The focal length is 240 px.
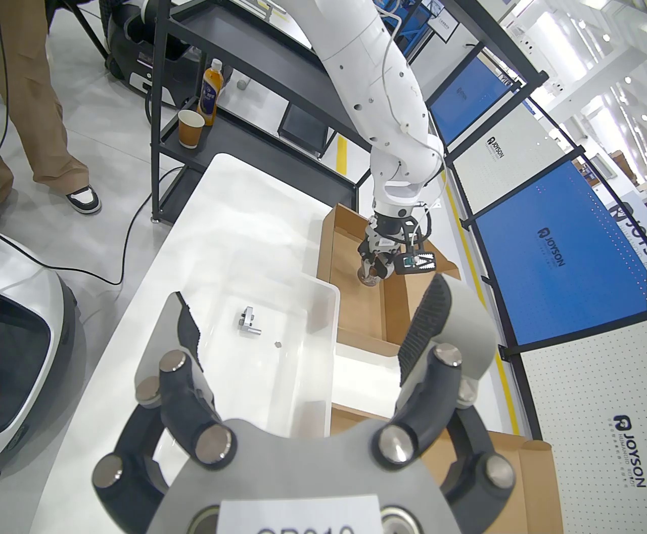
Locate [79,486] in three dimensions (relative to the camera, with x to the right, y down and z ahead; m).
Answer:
(-0.274, 0.235, 0.241)

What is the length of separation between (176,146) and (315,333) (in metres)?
0.625

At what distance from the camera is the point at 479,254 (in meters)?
2.060

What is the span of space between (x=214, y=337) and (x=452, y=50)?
3.497 meters

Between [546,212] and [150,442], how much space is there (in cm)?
230.5

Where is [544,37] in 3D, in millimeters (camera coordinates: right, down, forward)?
(2338, -2535, 2209)

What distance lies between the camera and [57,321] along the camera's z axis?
50.9 centimetres

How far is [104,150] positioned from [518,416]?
2583 millimetres

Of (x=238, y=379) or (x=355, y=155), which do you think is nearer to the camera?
(x=238, y=379)

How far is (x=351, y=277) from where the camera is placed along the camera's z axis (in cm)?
57.2

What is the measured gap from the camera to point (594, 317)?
132.1cm

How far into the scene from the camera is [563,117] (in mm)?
2325

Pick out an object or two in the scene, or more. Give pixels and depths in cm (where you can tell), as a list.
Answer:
- clear tray (333, 322)
- tiny nut (276, 344): 42.1 cm
- small bracket (246, 320): 39.8 cm

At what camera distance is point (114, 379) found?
0.982 feet

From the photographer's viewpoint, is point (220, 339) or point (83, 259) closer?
point (220, 339)

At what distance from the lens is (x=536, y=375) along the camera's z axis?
1.484m

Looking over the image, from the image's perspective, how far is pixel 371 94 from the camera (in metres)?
0.277

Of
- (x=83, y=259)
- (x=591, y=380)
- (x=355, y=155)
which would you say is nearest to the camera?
(x=83, y=259)
